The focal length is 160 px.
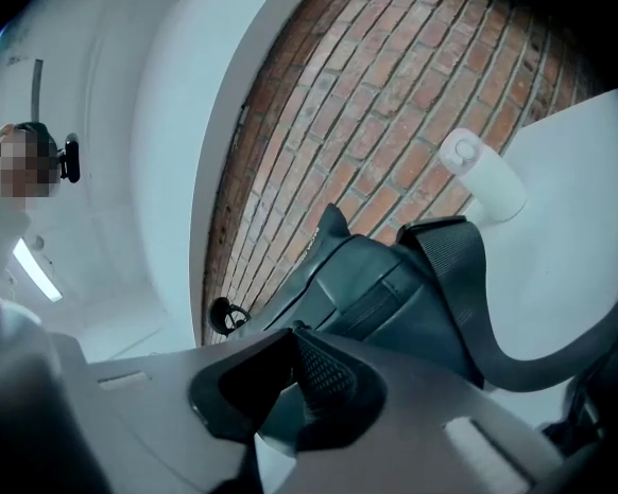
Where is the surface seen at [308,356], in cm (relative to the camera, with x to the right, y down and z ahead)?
(0.0, 6.6, 8.5)

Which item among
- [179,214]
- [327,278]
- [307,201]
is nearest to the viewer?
[327,278]

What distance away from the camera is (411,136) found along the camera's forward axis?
0.916 ft

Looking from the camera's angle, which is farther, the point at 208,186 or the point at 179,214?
the point at 179,214

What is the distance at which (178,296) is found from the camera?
3.378 feet

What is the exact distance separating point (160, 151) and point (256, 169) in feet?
1.940

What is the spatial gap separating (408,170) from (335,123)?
0.207 m

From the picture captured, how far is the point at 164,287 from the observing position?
1.293m

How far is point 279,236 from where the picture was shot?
535mm

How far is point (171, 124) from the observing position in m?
0.444

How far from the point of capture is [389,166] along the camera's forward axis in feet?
1.064

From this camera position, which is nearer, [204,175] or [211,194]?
[204,175]

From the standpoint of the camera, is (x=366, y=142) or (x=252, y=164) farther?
(x=252, y=164)

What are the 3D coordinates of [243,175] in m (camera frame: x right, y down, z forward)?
(-0.233, -0.262, 0.527)

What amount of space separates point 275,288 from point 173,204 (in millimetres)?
615

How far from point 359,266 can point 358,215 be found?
313 millimetres

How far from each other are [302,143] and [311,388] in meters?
0.490

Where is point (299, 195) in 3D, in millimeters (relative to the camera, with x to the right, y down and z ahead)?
(-25, -149, 452)

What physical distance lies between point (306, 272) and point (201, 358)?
9.6 cm

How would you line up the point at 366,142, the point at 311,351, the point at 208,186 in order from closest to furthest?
the point at 311,351 < the point at 366,142 < the point at 208,186

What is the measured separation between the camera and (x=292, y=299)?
0.138 metres

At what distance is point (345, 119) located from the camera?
0.328 metres

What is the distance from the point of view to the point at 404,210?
338 millimetres
